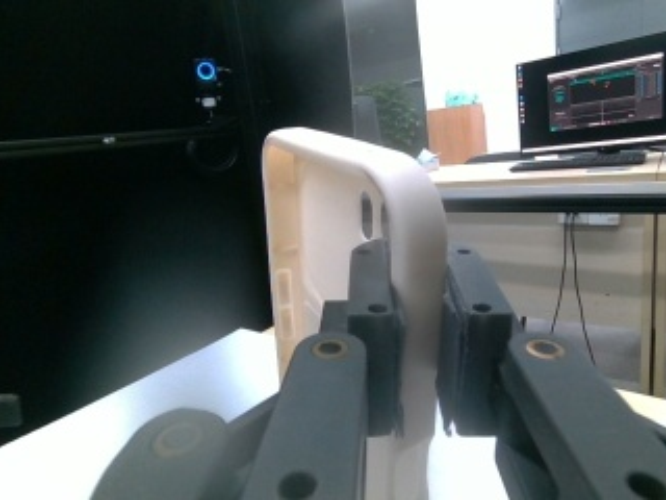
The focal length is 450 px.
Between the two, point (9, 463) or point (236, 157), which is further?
point (236, 157)

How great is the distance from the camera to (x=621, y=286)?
1.319 metres

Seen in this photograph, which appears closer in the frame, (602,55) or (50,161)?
(50,161)

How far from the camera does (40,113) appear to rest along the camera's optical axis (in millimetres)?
1251

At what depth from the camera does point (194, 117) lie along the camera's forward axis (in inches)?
61.87

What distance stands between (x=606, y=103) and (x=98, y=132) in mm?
1640

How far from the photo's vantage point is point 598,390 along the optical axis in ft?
0.188

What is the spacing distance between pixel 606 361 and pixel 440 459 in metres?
1.341

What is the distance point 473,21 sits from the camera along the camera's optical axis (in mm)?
4122

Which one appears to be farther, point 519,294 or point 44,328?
point 519,294

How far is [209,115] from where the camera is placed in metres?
1.602

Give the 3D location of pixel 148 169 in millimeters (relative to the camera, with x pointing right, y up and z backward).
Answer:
(-575, 252, -1469)

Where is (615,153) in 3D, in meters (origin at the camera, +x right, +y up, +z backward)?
(1.011, 0.347, -1.533)

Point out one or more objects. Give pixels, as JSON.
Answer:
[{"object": "case", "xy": [346, 209]}]

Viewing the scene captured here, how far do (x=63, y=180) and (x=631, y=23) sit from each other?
13.034 feet

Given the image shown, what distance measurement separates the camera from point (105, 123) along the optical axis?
136.2 cm

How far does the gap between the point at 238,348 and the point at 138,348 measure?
0.975 m

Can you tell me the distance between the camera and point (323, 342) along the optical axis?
0.072m
